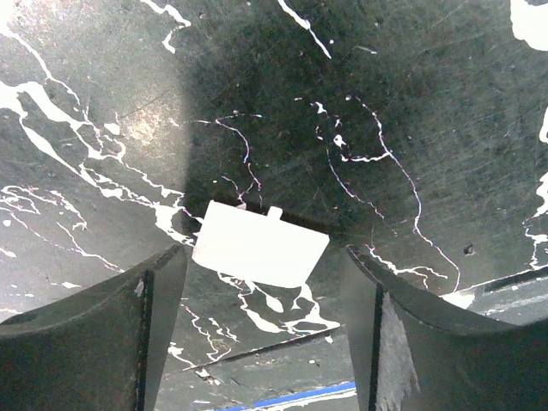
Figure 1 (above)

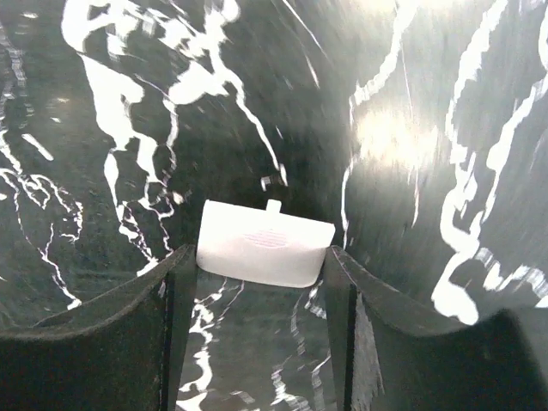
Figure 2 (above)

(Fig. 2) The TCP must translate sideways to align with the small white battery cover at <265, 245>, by 0.3 centimetres to the right.
